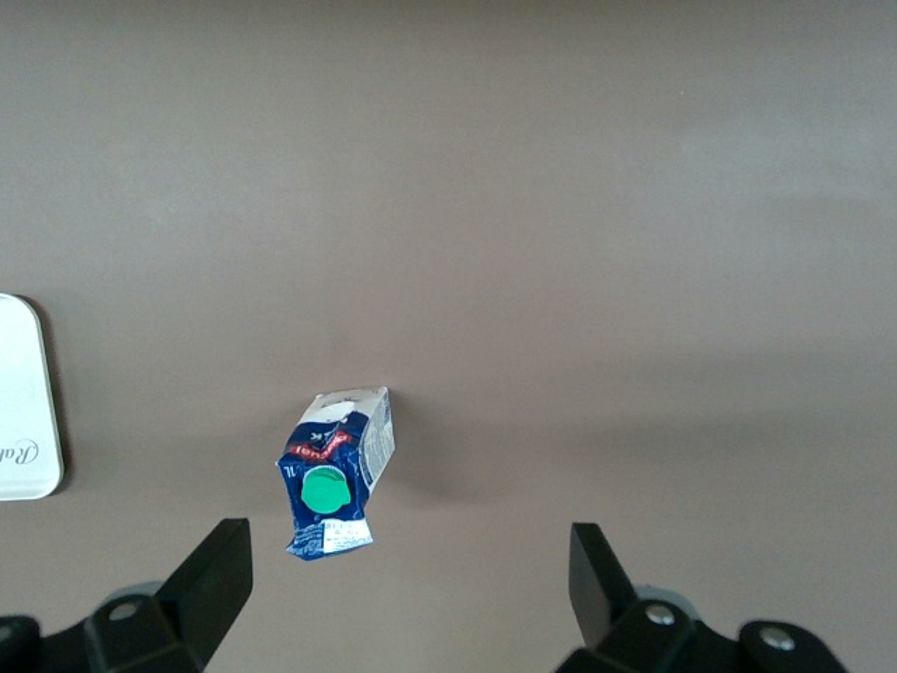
- Checking: how far is the green cap from my camera right now (inches)? A rough figure will do. Don't use digits.
- Fifteen inches
- The green cap less wide than 0.65 inches?
- No
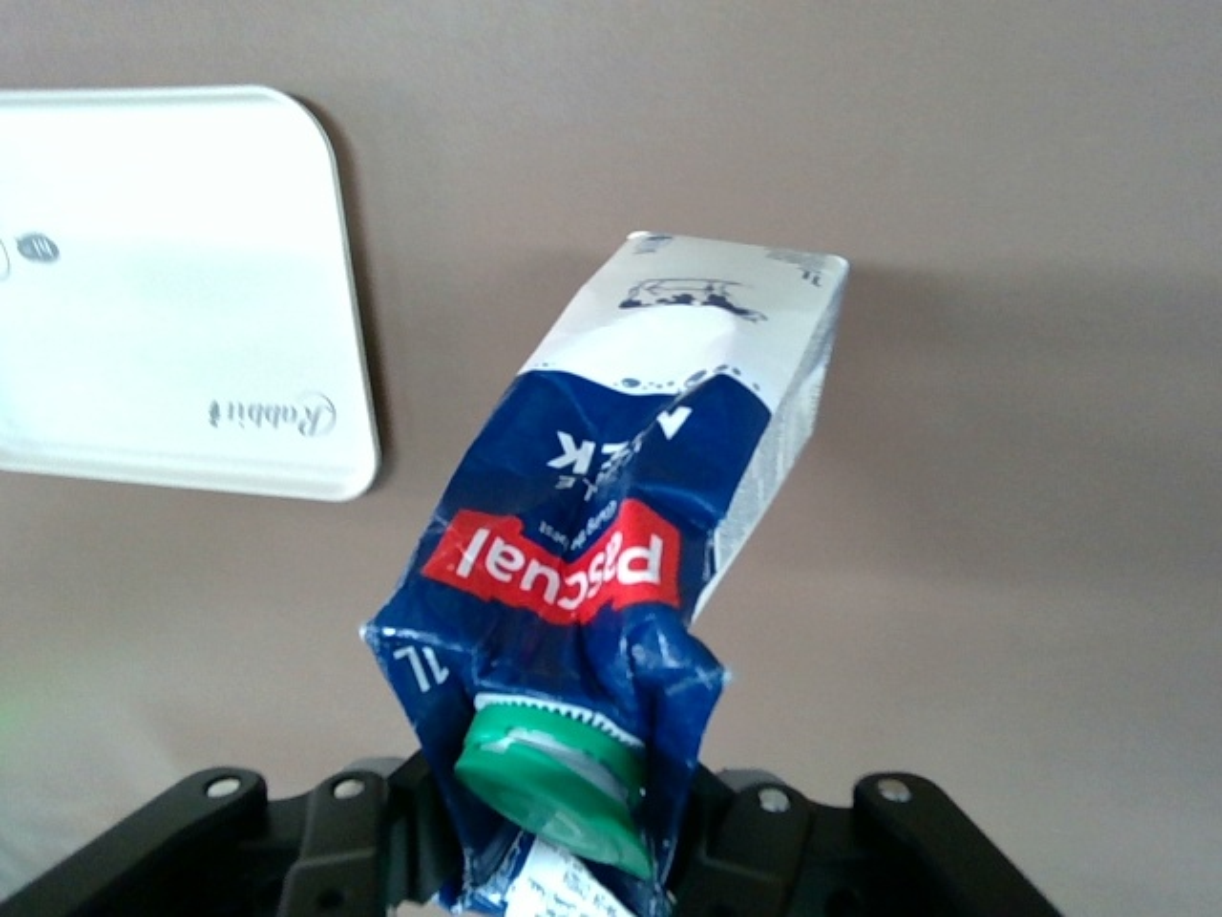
- Checking: how far is the green cap from my camera right now (inches)? A rough figure will do. Don't use digits.
- Four inches
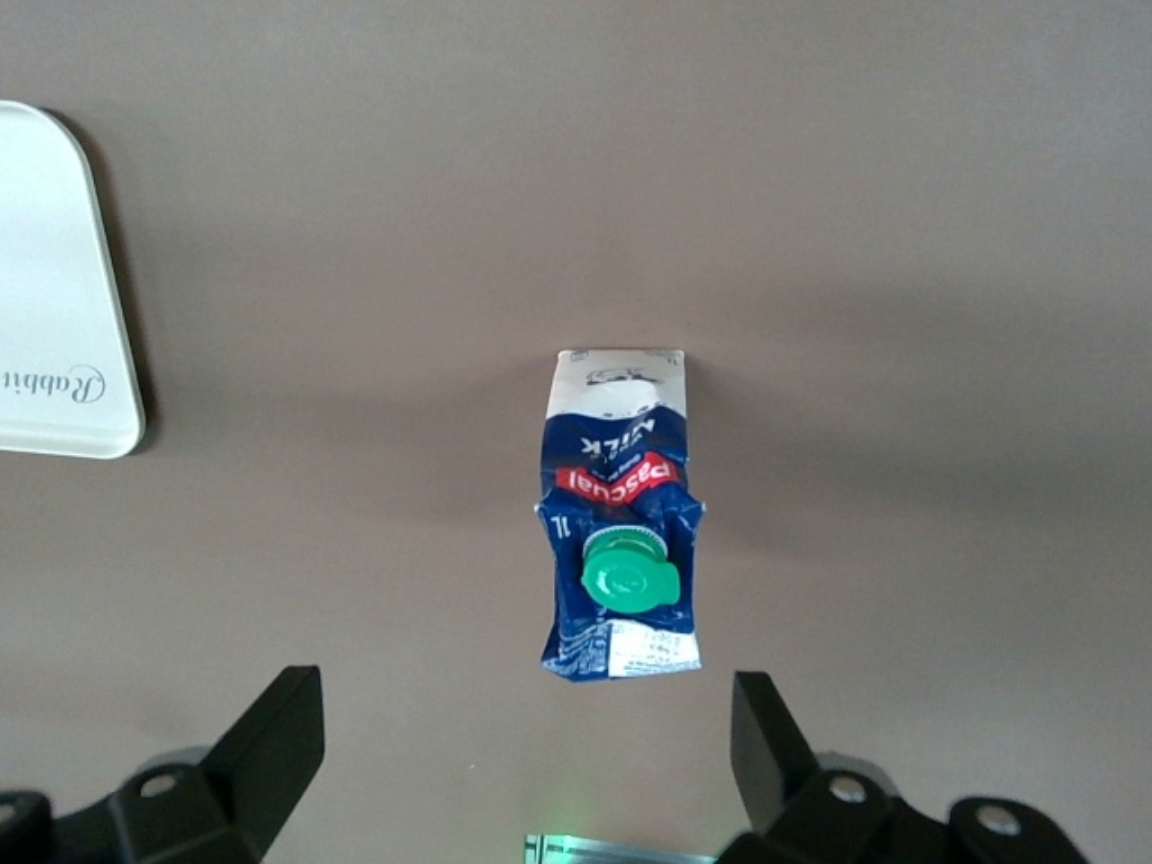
- Checking: how far is the green cap from my camera right now (inches)? A rough figure will do. Don't use digits.
- Ten inches
